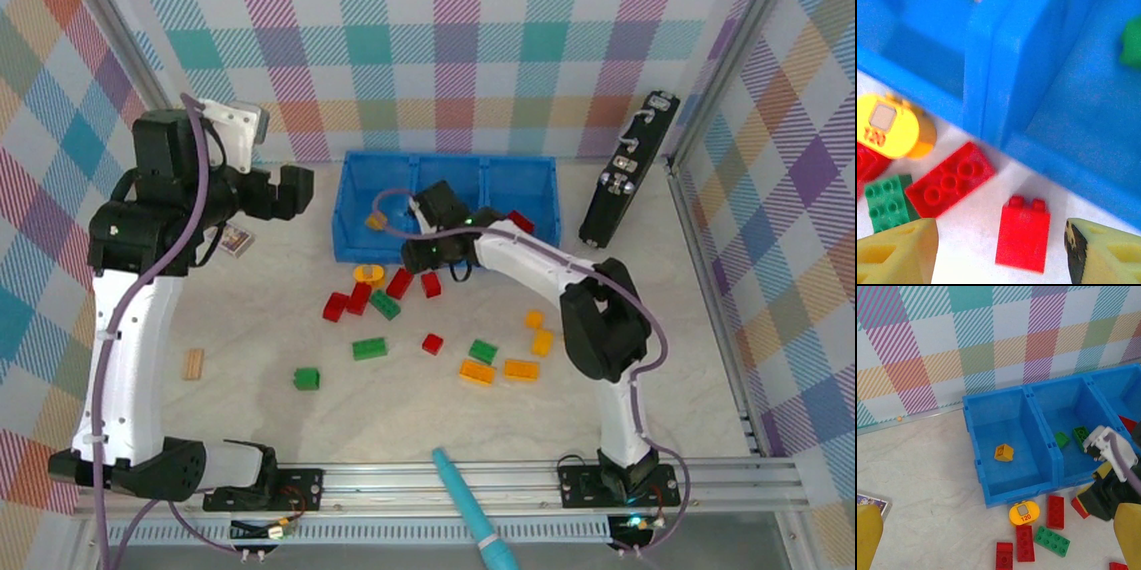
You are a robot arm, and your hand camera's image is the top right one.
How far are you from the blue tray at pixel (x=988, y=77)? Measure from the fingertips. -> 6.3 centimetres
quick check: the longer red brick at pixel (x=949, y=188) left or right of the tool tip -> Left
If the hand keeps moving straight where it points, how far until the fingertips are level with the longer red brick at pixel (x=949, y=188)? -> 7.3 centimetres
